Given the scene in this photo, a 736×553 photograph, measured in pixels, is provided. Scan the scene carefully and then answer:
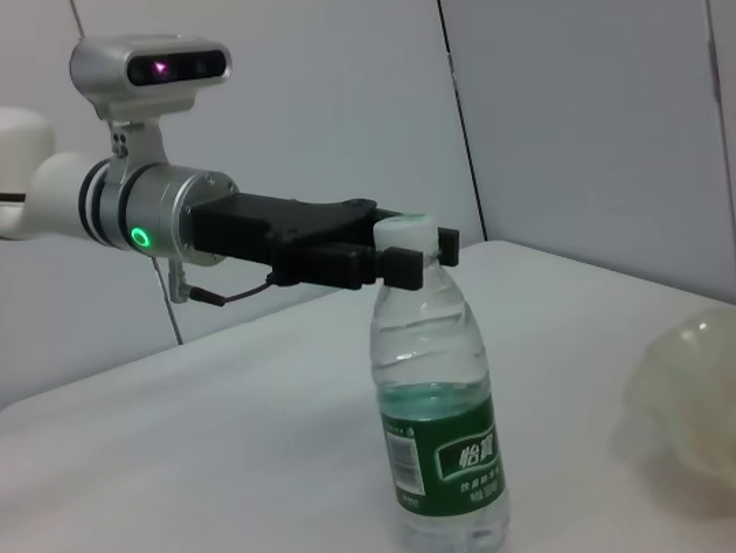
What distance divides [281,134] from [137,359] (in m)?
0.292

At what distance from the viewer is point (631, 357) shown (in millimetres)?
642

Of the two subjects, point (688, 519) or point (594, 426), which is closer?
point (688, 519)

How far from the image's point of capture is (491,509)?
1.411 ft

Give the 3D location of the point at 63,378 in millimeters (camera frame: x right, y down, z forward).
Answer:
(-321, 107, 875)

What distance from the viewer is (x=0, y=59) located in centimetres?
78.6

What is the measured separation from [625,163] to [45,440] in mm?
582

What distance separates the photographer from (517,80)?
87.6 cm

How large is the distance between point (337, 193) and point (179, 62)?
1.662 feet

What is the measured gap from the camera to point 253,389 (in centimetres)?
74.8

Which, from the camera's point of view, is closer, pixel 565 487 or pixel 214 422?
pixel 565 487

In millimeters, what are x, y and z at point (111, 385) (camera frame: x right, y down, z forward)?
(-260, 110, 841)

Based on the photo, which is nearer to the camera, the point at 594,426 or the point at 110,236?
the point at 110,236

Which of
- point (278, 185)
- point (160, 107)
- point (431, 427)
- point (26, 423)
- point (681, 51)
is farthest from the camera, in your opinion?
point (278, 185)

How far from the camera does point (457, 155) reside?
102.1cm

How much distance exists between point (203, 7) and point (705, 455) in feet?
2.115

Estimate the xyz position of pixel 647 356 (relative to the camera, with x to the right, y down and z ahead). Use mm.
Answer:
(170, 49, 511)

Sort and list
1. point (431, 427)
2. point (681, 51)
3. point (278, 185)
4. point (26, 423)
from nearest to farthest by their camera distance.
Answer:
1. point (431, 427)
2. point (681, 51)
3. point (26, 423)
4. point (278, 185)

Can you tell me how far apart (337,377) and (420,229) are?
1.158ft

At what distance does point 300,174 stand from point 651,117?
0.389m

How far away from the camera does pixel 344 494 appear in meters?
0.548

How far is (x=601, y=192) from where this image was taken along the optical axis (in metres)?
0.818

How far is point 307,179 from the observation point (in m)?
0.942
